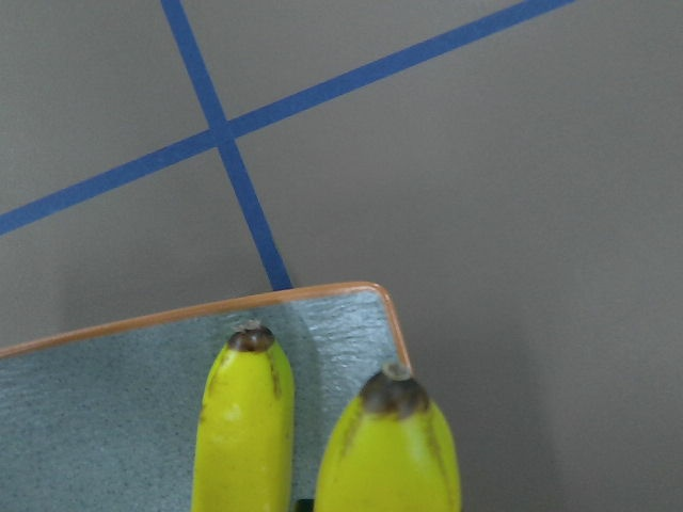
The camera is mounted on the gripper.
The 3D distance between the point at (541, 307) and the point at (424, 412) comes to 131 millimeters.
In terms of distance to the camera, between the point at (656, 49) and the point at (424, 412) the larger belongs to the point at (656, 49).
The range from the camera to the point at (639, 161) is 252 millimeters.
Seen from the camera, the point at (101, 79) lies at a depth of 266 millimeters.
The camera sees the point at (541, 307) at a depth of 251 millimeters.
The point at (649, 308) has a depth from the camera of 248 millimeters.
